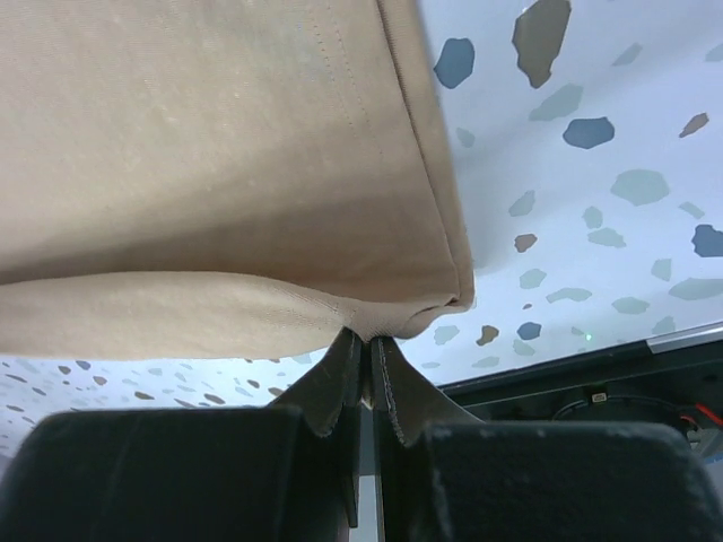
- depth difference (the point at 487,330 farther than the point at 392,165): 6.9 cm
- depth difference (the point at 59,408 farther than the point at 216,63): 31.7 cm
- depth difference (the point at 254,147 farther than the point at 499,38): 4.3 cm
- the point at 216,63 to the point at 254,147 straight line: 3.3 cm
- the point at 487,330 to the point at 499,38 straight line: 14.7 cm
